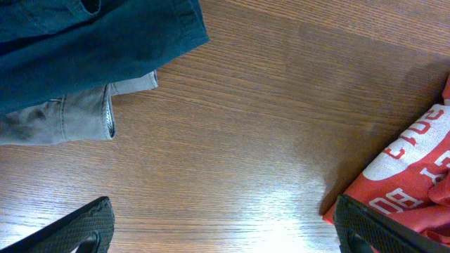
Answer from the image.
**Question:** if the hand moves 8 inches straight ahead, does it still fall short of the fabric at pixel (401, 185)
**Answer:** No

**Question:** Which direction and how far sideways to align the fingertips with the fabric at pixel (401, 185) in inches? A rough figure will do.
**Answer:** Right: 8 inches

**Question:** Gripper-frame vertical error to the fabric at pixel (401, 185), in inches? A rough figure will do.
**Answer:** Down: 4 inches

